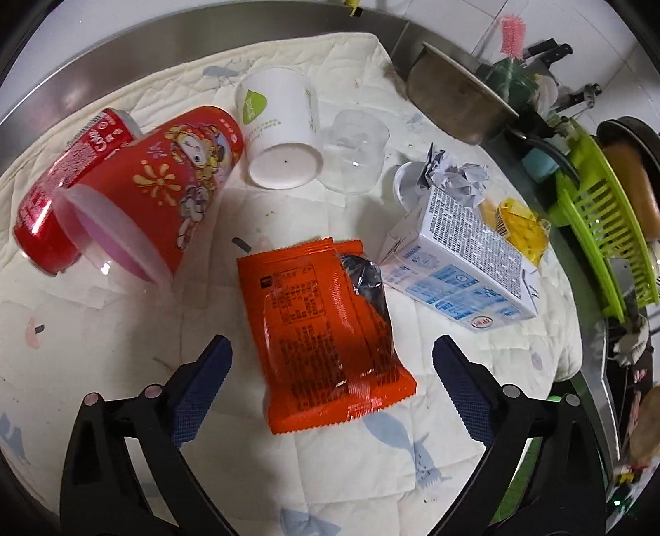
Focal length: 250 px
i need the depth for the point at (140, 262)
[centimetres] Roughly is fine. 8
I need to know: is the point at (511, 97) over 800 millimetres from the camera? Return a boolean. False
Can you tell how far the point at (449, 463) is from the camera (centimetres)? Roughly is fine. 13
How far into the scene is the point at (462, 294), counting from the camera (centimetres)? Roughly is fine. 15
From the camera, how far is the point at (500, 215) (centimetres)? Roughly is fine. 22
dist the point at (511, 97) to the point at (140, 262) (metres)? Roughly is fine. 0.62
